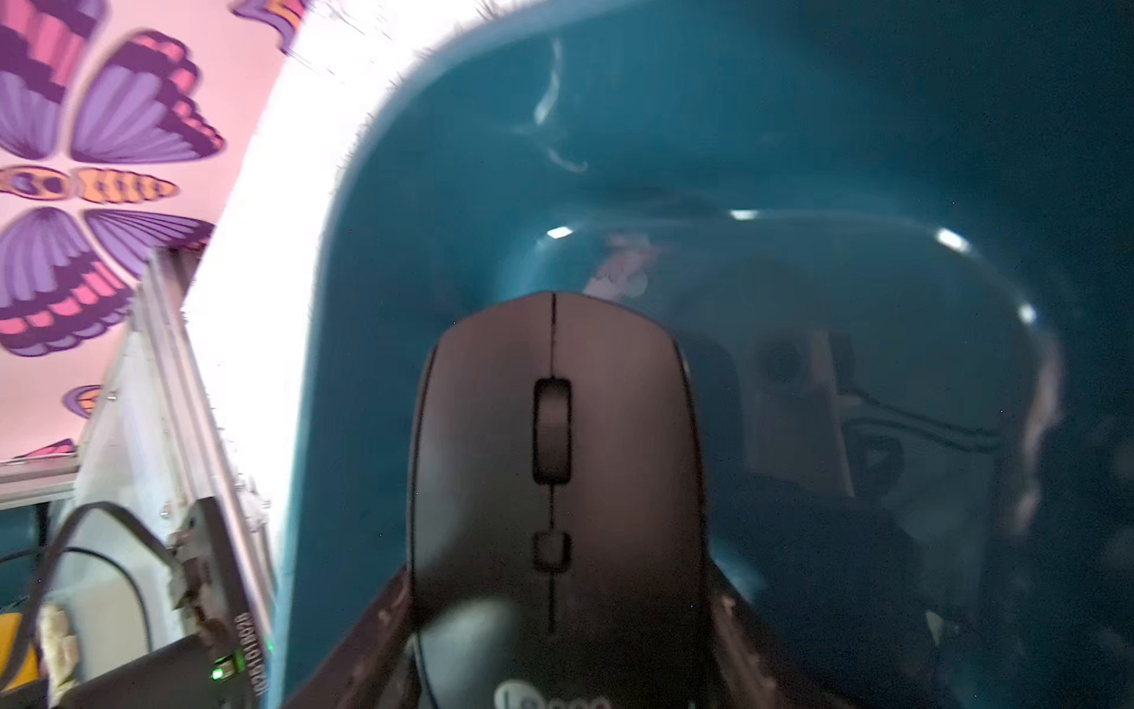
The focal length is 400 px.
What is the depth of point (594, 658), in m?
0.067
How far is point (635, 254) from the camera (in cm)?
12.2
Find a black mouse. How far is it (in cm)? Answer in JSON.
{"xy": [557, 485], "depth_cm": 7.0}
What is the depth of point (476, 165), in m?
0.109
